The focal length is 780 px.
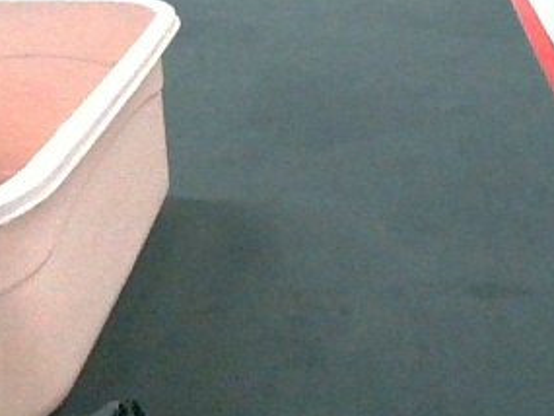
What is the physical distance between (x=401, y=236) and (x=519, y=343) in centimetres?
14.2

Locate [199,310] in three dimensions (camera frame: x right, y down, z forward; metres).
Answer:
(-0.048, 0.064, 0.494)

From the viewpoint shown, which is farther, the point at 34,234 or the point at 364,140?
the point at 364,140

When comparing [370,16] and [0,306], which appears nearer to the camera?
[0,306]

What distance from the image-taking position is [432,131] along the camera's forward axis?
28.72 inches

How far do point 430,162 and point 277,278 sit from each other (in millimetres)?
218

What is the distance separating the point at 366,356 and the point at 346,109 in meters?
0.39

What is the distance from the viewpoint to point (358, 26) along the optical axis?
1.04m

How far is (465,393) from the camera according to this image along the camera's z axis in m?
0.41

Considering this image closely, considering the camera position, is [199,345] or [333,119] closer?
[199,345]

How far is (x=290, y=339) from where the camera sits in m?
0.46

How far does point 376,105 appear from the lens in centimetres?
79.2

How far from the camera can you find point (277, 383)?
1.404 feet

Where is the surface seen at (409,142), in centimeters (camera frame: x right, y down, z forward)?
(12.1, -5.9, 70.9)

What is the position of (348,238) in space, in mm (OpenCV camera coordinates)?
(52, 22, 561)

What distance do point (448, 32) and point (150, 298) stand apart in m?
0.65

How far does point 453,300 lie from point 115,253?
0.684 ft

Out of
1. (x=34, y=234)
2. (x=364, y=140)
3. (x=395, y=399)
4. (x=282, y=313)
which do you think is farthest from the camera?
(x=364, y=140)

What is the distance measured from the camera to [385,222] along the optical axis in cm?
57.9

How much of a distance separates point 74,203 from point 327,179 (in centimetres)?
29.4

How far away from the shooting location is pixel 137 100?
48.5 centimetres

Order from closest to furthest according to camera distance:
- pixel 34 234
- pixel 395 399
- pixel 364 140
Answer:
pixel 34 234 → pixel 395 399 → pixel 364 140

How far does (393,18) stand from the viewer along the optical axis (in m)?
1.07
